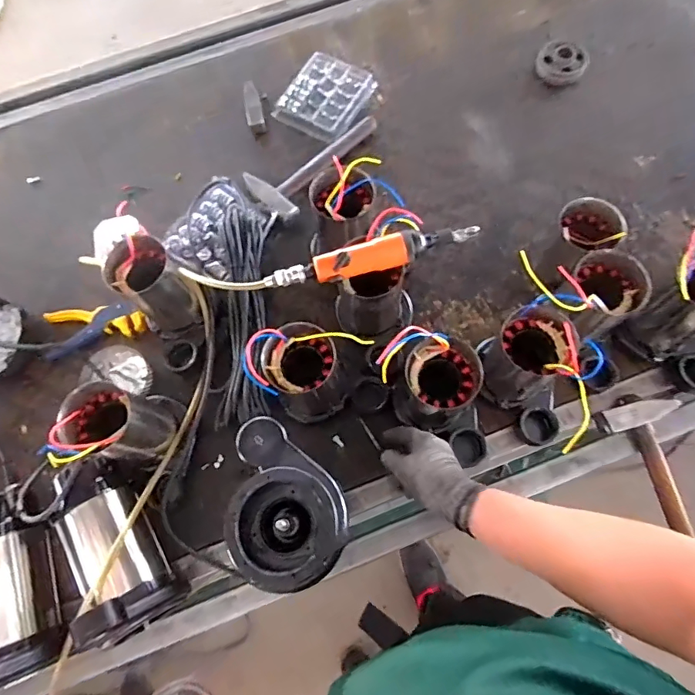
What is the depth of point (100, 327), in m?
0.758
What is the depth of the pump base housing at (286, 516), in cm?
48.6
